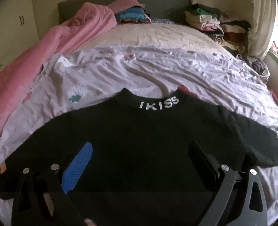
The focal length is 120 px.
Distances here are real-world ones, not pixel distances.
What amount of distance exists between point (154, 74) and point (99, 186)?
0.321 m

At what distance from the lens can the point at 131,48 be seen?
48.1 cm

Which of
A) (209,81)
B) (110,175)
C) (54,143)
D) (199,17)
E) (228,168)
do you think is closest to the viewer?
(228,168)

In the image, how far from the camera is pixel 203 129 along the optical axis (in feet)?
0.693

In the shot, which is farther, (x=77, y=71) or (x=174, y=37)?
(x=174, y=37)

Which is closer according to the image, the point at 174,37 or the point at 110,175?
the point at 110,175

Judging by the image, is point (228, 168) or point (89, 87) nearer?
point (228, 168)

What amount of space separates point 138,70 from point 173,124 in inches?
8.62

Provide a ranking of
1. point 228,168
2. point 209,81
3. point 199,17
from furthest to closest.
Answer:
point 199,17 → point 209,81 → point 228,168

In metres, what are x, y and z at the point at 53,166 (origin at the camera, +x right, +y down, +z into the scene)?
(-0.064, 0.040, 0.064)

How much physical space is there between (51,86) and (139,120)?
355 mm

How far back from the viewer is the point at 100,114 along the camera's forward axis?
228mm

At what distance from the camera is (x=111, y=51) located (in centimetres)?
46.6

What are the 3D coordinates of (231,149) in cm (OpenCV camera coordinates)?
(19.0, 7.6, 17.9)

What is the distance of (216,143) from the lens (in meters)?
0.192

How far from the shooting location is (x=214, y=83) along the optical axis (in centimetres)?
33.0

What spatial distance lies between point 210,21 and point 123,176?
1729mm

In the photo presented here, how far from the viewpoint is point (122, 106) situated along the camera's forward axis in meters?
0.241

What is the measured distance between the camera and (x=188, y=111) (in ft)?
0.780

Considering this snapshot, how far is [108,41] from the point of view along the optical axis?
25.57 inches

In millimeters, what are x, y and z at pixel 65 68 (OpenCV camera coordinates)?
(-283, -170, 372)

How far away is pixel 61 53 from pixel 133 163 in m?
0.694

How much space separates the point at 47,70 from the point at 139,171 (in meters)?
0.565
